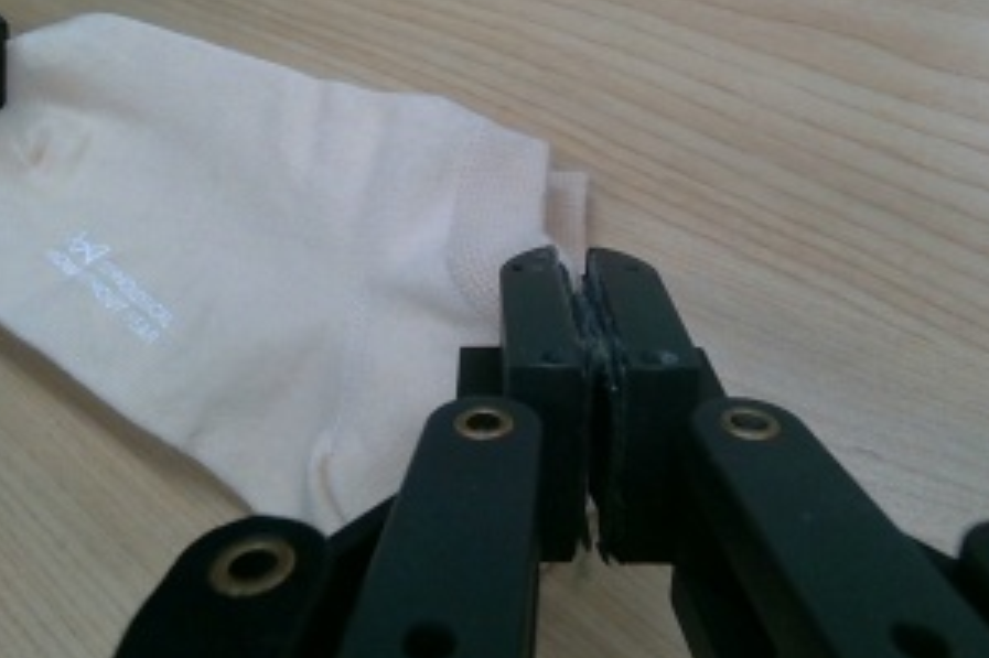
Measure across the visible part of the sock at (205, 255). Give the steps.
Real span ≈ 7.8 cm
Endpoints: (102, 395), (333, 84)
Span in the image = sqrt((333 - 102)^2 + (395 - 84)^2) = 387 px
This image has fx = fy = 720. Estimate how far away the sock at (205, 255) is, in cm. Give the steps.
Depth = focal length * real span / span in the image = 720 * 7.8 / 387 = 14.5 cm
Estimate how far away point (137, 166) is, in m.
0.17
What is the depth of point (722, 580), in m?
0.07
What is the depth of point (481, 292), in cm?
10.9
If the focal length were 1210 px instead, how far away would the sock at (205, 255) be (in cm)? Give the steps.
Depth = focal length * real span / span in the image = 1210 * 7.8 / 387 = 24.4 cm
